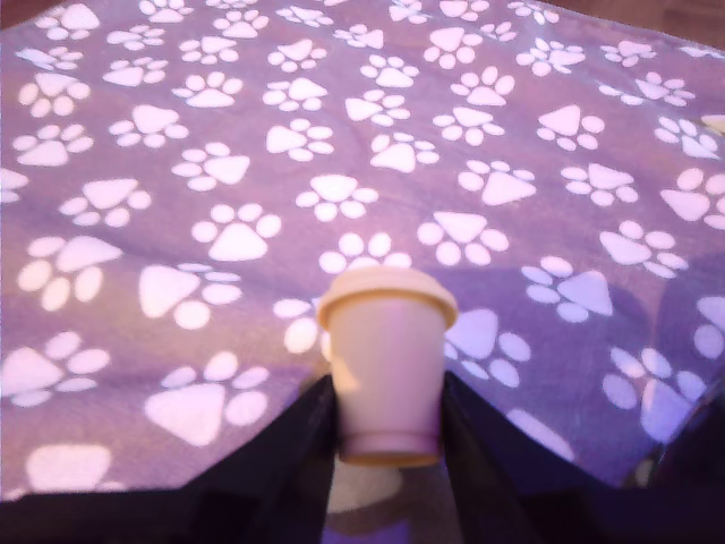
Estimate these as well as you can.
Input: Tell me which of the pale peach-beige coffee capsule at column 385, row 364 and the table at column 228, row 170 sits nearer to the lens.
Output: The pale peach-beige coffee capsule
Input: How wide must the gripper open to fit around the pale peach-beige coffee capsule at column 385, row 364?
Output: ~2.6cm
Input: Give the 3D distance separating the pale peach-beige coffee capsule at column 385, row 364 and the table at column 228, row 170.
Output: ~14.3cm
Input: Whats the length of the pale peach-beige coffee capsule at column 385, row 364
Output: ~4.4cm
